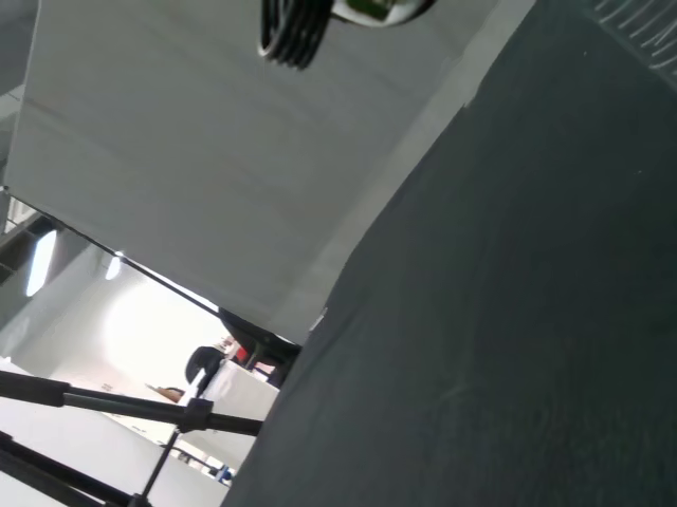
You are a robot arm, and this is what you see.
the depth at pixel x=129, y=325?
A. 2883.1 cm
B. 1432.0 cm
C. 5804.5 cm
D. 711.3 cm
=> D
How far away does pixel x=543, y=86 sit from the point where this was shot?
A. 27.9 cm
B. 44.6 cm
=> B
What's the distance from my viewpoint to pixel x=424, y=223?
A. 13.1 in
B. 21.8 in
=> B
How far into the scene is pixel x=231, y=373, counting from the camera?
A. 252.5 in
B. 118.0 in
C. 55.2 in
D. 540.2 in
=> B
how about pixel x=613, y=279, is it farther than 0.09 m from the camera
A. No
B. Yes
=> B
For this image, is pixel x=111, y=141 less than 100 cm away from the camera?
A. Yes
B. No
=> B
